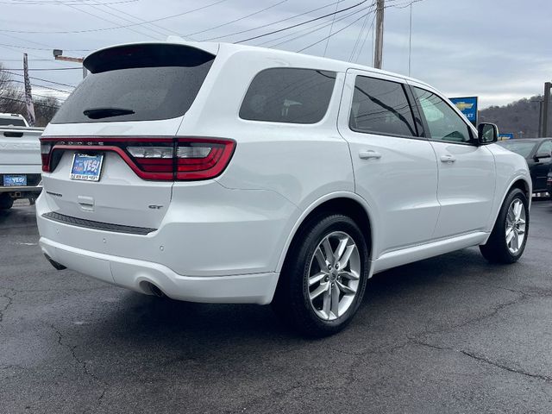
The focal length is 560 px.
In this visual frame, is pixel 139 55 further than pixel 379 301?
No

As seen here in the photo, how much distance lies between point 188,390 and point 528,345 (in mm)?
2208

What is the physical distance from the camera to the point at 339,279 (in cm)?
379

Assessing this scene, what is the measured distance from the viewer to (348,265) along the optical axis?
3.90m

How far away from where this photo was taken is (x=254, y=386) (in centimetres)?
298

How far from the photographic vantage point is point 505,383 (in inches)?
120

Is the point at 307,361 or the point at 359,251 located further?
the point at 359,251

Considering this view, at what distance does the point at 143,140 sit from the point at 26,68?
40.8m

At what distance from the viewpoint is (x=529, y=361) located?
3348 millimetres

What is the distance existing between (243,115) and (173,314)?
68.6 inches

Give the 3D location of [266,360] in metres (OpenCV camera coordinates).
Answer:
(-0.06, 0.92, 3.32)

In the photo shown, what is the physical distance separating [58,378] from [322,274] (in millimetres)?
1686

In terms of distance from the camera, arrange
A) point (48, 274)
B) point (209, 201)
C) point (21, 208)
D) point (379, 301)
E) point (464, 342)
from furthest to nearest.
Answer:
1. point (21, 208)
2. point (48, 274)
3. point (379, 301)
4. point (464, 342)
5. point (209, 201)

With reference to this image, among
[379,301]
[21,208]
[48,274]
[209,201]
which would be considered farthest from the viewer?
[21,208]

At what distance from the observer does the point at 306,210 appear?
11.1 feet

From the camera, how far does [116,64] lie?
366 centimetres

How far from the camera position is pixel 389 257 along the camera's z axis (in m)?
4.22

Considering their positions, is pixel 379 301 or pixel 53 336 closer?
pixel 53 336

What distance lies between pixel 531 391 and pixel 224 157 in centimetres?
206

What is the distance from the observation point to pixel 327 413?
2.70 m

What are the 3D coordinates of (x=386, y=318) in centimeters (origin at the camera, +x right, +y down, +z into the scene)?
(82, 83, 412)

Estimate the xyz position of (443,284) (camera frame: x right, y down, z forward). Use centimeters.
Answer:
(156, 72, 518)

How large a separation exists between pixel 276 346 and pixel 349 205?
1.08m
